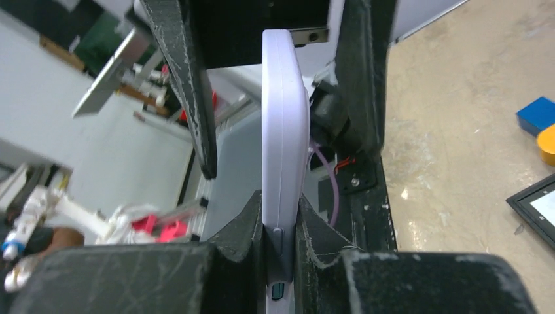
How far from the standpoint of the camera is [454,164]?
0.399 meters

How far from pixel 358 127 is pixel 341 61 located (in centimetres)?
3.8

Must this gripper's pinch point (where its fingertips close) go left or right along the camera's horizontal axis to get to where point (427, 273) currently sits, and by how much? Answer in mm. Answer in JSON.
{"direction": "right", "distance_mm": 19}

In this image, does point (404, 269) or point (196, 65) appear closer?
point (404, 269)

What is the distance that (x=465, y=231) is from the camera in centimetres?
34.9

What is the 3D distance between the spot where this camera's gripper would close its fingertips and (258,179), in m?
0.550

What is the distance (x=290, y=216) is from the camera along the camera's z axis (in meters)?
0.092

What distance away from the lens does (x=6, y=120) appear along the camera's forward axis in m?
2.043

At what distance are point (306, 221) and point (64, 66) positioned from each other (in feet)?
10.580

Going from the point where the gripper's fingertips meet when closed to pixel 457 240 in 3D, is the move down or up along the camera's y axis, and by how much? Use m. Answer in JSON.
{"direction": "down", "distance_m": 0.073}

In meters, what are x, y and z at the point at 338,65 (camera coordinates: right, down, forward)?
(0.030, -0.051, 0.152)

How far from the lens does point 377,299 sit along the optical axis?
3.1 cm

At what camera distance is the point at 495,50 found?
0.441 meters

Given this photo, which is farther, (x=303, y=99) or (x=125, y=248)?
(x=303, y=99)

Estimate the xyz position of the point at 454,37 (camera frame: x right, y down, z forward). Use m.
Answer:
(0.311, -0.223, 0.508)

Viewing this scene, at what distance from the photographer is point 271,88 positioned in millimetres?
77

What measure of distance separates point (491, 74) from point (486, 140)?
0.381ft

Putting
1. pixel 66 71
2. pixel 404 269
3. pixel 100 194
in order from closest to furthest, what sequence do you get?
pixel 404 269
pixel 100 194
pixel 66 71

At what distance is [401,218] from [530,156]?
0.564 ft

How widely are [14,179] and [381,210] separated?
2440 mm

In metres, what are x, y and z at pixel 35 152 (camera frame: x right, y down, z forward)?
(-1.843, -0.066, 2.087)

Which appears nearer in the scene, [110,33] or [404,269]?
[404,269]

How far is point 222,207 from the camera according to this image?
74.5 cm

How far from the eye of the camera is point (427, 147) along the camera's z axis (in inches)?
17.34

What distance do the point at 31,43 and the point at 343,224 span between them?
3.136 m

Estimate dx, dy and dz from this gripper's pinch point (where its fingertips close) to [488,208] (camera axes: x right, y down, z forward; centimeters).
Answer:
(25.4, 3.2, 19.6)

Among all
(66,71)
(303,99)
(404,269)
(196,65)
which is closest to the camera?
(404,269)
